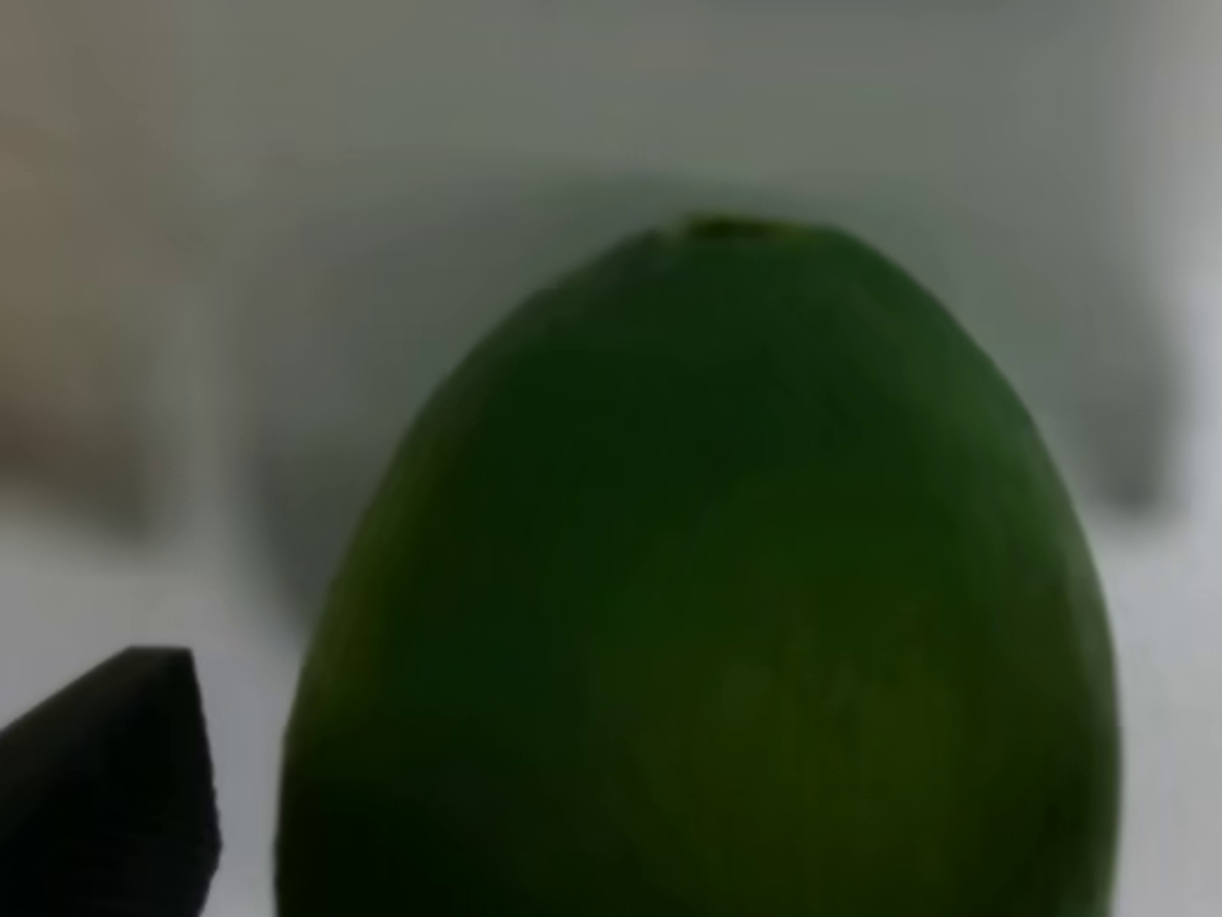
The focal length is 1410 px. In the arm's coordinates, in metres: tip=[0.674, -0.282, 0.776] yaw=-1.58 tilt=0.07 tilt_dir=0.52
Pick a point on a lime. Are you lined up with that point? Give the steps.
Lime: pixel (699, 624)
Going straight down, the gripper lands at: (779, 745)
Offset right in the picture ≈ -0.006 m
Offset up in the picture ≈ 0.020 m
Picture right, in the arm's axes = (cos(yaw), sin(yaw)) = (cos(-1.58), sin(-1.58)) = (-0.009, -1.000)
Picture up, in the arm's axes = (-sin(yaw), cos(yaw)) = (1.000, -0.009)
Move = offset right × picture right + offset up × picture up = -0.006 × (-0.009, -1.000) + 0.020 × (1.000, -0.009) = (0.020, 0.006) m
Target = tip + move = (0.674, -0.282) + (0.020, 0.006) = (0.694, -0.276) m
Length of the move = √(0.020² + 0.006²) = 0.021 m
Lined up (within 0.02 m)? 0.021 ≥ 0.02, so no
